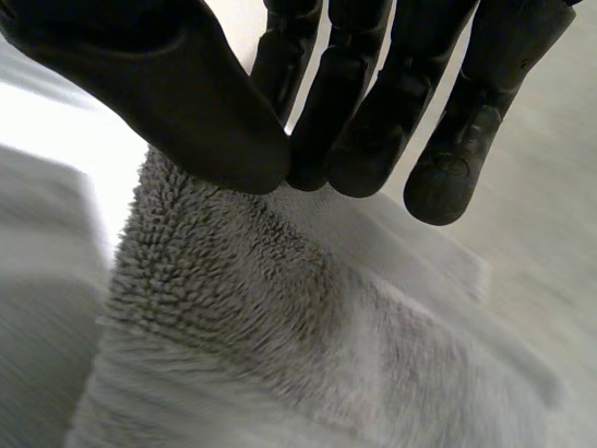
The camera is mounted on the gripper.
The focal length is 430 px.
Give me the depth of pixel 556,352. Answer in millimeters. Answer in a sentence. The camera is separated from pixel 556,352 by 532 millimeters.
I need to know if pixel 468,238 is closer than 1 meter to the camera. Yes.
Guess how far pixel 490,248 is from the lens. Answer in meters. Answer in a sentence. The estimated depth of pixel 490,248 from the camera is 0.594 meters.
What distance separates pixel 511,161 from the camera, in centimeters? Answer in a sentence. Along the camera's viewing axis, pixel 511,161 is 59.1 centimeters out.
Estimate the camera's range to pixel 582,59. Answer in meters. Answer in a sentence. Looking through the camera, pixel 582,59 is about 0.552 meters away.
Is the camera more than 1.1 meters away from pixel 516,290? No.
